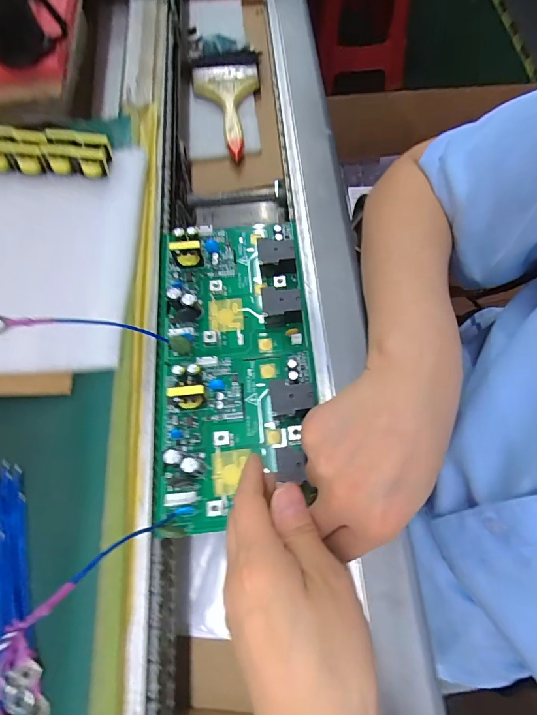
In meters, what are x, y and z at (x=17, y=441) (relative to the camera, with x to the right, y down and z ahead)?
(-0.180, 0.062, 0.291)

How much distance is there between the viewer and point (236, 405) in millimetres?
299

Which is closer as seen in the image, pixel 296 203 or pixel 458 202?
pixel 458 202

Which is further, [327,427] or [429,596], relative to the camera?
[429,596]

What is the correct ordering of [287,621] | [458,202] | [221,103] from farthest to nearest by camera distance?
[221,103], [458,202], [287,621]

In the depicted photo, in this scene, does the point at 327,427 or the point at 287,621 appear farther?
the point at 327,427

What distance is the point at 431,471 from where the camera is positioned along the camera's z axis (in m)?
0.19

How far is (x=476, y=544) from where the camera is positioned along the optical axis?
0.22 meters

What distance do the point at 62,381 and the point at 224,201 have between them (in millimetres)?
294

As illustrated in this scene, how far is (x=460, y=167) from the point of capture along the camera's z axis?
0.26 m

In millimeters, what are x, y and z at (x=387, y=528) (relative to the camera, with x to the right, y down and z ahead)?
(60, 86, 185)

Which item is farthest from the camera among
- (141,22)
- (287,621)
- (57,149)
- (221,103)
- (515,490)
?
(221,103)

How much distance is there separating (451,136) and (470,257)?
8.4 cm

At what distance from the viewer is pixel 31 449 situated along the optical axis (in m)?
0.29

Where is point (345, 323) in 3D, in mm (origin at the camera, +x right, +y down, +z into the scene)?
(65, -27, 321)

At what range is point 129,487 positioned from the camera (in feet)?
0.88

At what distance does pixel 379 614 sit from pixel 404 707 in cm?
5.5

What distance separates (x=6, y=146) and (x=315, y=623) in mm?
426

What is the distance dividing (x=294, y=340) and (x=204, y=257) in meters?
0.11

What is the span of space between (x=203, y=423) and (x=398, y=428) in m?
0.15

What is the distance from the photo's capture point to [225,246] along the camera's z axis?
0.36 metres

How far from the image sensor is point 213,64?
58.9cm

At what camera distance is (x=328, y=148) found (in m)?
0.39
